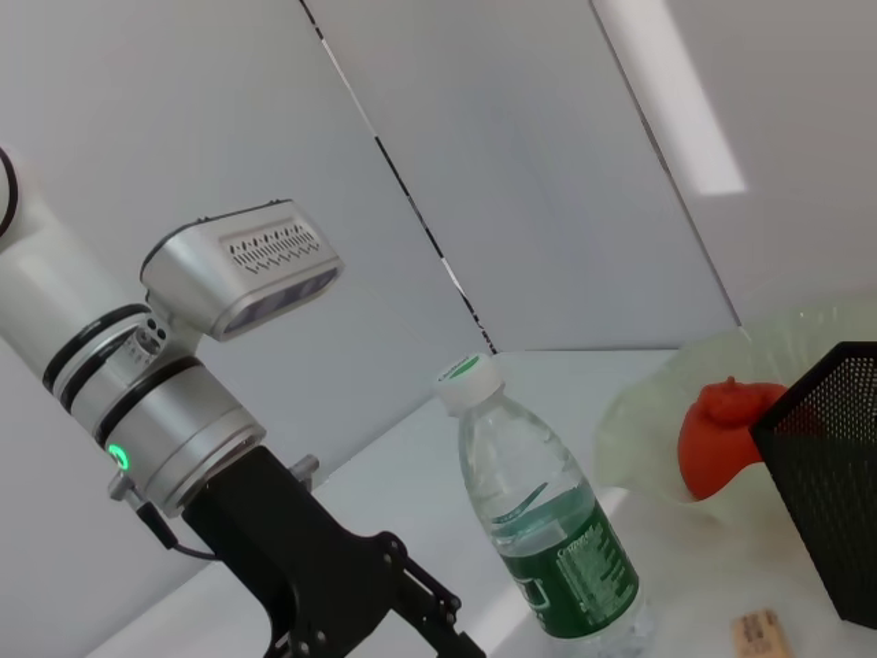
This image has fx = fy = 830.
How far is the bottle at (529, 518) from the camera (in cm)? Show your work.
Physical size ≈ 5.8 cm
Endpoints: (491, 539), (590, 486)
Size in the image = √((590 − 491)² + (539 − 486)²) = 112 px
Depth = focal length × physical size ÷ size in the image = 830 × 5.8 ÷ 112 = 43.0 cm
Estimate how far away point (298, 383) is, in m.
0.950
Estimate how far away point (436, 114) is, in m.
0.866
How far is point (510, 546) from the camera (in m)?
0.421
